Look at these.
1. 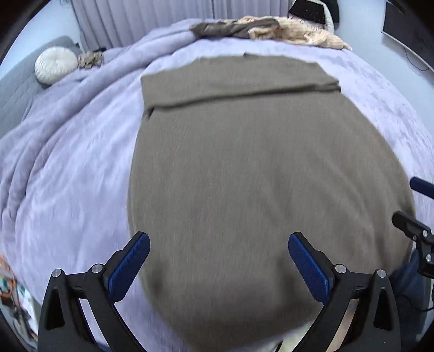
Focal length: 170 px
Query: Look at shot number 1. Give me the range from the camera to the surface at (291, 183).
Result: Roughly 0.160 m
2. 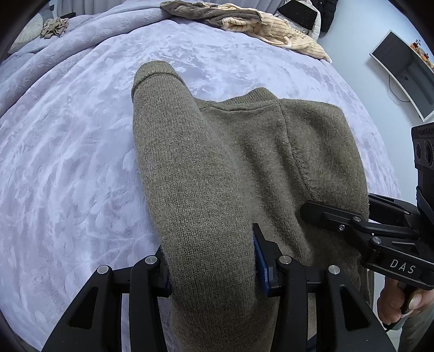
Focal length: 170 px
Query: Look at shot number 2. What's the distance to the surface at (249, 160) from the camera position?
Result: Roughly 0.144 m
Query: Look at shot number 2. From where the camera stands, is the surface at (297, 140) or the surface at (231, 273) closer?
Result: The surface at (231, 273)
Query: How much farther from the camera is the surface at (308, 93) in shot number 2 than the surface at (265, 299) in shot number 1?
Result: 0.220 m
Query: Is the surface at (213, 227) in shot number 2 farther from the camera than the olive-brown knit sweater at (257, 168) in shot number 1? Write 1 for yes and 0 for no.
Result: 0
